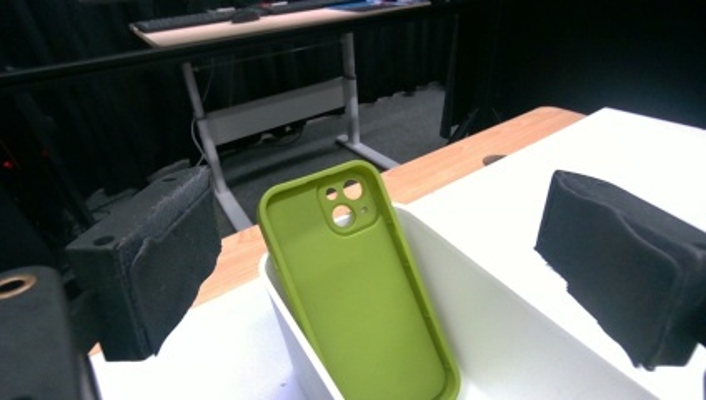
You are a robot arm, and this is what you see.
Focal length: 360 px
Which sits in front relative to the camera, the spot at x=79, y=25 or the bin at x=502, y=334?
the bin at x=502, y=334
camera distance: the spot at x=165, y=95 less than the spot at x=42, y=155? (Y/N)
N
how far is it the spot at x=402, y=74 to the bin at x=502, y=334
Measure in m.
2.49 meters
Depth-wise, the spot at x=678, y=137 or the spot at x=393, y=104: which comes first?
the spot at x=678, y=137
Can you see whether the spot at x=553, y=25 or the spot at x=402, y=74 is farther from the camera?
the spot at x=402, y=74
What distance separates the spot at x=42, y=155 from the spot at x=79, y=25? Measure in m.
0.68 meters
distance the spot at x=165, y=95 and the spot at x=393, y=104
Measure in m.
1.42 meters
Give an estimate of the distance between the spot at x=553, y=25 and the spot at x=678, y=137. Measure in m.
0.99 meters
